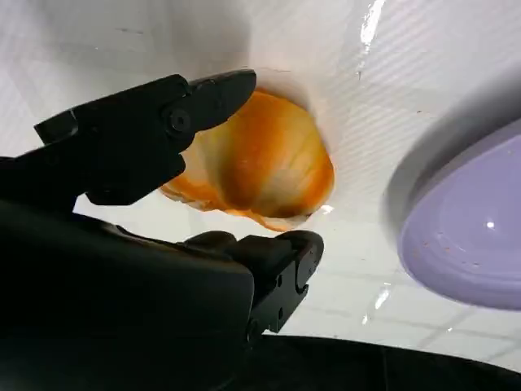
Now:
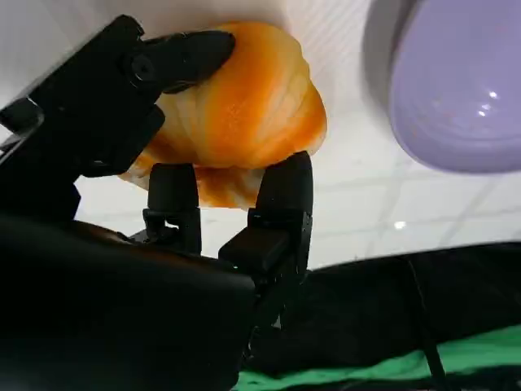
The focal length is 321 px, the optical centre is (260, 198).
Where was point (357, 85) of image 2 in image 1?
[378, 204]
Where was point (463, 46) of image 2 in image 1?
[469, 201]
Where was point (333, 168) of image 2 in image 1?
[339, 258]
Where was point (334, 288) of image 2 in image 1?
[304, 357]
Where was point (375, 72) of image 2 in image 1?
[395, 199]
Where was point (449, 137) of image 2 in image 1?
[444, 264]
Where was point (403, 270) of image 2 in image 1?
[376, 358]
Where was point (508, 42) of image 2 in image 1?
[503, 209]
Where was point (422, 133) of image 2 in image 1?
[422, 255]
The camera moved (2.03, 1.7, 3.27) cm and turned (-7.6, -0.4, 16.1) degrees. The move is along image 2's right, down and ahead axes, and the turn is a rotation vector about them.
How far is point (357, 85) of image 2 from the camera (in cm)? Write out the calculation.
Match in image 1: (378, 204)
Lens distortion: small
Without the rotation = (378, 204) rotated by (7.6, 0.4, -16.1) degrees = (373, 128)
Parallax in y = 128 − 85 = 43 px
Pixels from centre = 128 − 198 = -70 px
Depth = (focal length × move down − pixels from centre × move ahead) / parallax = (321 × 1.7 − (-70) × 3.27) / 43 = (545.7 − (-228.9)) / 43 = 774.6 / 43 = 18.0 cm
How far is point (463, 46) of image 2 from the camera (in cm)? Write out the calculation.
Match in image 1: (469, 201)
Lens distortion: small
Without the rotation = (469, 201) rotated by (7.6, 0.4, -16.1) degrees = (463, 99)
Parallax in y = 99 − 46 = 53 px
Pixels from centre = 99 − 198 = -99 px
Depth = (focal length × move down − pixels from centre × move ahead) / parallax = (321 × 1.7 − (-99) × 3.27) / 53 = (545.7 − (-323.73)) / 53 = 869.43 / 53 = 16.4 cm
